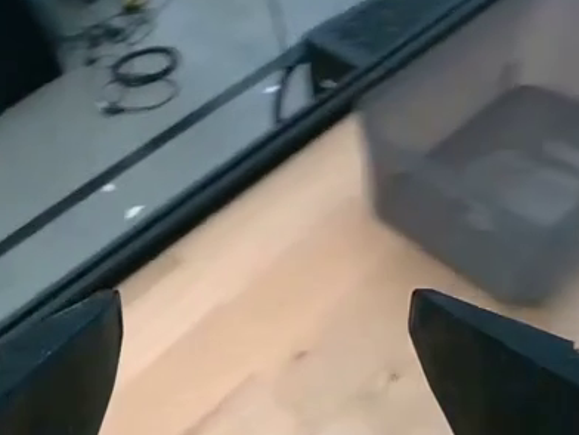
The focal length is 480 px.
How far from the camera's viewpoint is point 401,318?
0.285 m

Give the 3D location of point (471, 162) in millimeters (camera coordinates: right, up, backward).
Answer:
(125, 38, -357)

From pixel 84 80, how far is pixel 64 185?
2.267 feet

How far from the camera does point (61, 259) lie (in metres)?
1.458

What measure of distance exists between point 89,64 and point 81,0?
2.478 feet

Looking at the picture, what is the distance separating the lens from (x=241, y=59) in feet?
6.728

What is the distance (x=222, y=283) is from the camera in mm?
313

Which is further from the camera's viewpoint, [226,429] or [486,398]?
[226,429]

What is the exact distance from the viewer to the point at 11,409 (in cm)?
5.9

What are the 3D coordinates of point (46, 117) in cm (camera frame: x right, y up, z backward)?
(-106.3, 43.9, -198.0)

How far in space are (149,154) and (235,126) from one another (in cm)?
33.3

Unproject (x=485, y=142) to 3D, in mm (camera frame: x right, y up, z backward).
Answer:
(137, 53, -366)

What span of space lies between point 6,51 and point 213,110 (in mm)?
1010

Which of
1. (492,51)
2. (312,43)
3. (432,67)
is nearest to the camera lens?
(432,67)

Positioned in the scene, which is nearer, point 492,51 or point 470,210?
point 470,210

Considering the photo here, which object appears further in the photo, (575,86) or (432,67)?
(575,86)

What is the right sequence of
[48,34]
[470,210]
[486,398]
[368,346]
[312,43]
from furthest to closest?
[48,34], [312,43], [368,346], [470,210], [486,398]

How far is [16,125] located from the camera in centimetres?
198.1

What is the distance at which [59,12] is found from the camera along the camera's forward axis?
8.358 ft

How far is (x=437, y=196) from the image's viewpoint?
0.263 m

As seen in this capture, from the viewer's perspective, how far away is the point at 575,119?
1.215 ft

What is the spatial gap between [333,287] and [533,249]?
4.38 inches

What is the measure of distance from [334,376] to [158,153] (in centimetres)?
158.0
